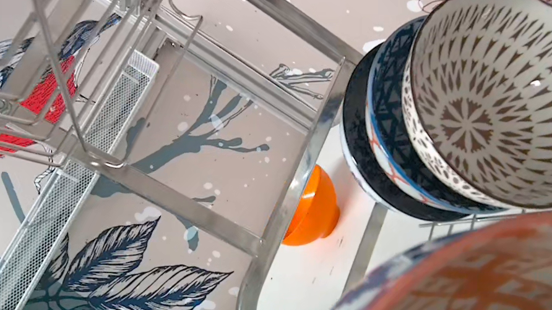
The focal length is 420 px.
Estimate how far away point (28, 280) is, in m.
0.635
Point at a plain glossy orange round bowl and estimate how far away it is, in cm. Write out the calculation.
Location: (314, 222)
Edges: (304, 244), (330, 180)
Size in pixels = √((330 - 304)² + (244 - 180)²) = 69 px
Actual size ≈ 8.6 cm
Depth = focal length × actual size / size in pixels = 420 × 8.6 / 69 = 52.3 cm
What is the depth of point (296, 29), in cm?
31.8
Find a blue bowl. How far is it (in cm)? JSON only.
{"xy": [400, 163], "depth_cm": 23.2}
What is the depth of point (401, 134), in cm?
22.8
